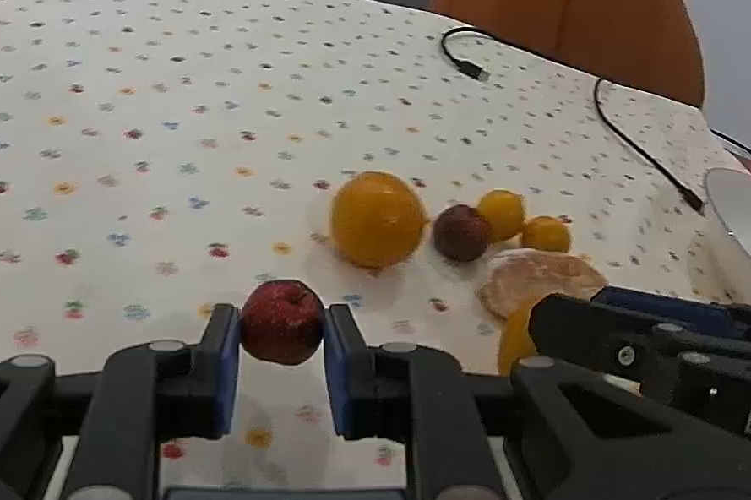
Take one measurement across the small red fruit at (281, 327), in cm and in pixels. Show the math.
Physical size: about 2.0 cm
Edges: (281, 280), (281, 364)
Apparent size = 364 - 280 = 84 px
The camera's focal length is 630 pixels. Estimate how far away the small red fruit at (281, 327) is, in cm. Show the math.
Distance from the camera = focal length * physical size / apparent size = 630 * 2.0 / 84 = 15.0 cm
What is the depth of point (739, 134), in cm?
107.1
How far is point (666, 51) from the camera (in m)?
0.723
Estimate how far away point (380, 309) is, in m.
0.230
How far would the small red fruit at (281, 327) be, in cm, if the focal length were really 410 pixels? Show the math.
Distance from the camera = focal length * physical size / apparent size = 410 * 2.0 / 84 = 9.8 cm
